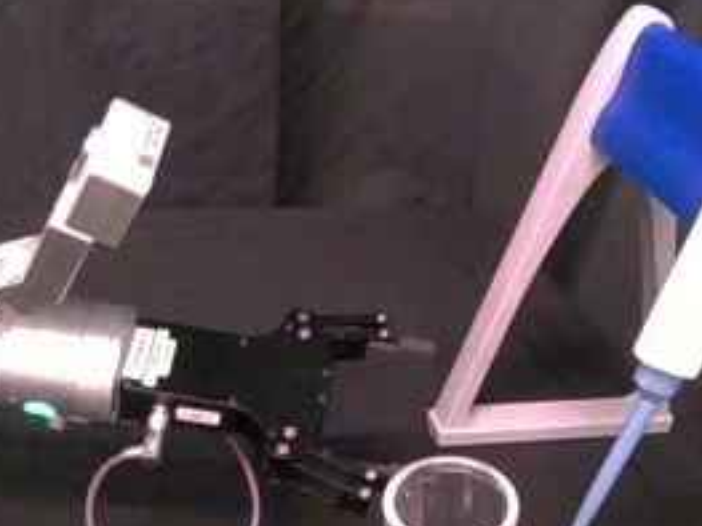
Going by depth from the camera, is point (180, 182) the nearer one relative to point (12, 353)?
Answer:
No.
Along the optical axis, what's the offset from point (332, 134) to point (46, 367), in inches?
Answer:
Approximately -18.4 in.
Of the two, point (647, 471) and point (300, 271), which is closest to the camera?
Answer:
Point (647, 471).
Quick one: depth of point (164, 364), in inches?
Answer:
Approximately 19.5 in.
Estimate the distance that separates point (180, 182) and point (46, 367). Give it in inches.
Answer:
Approximately 18.0 in.
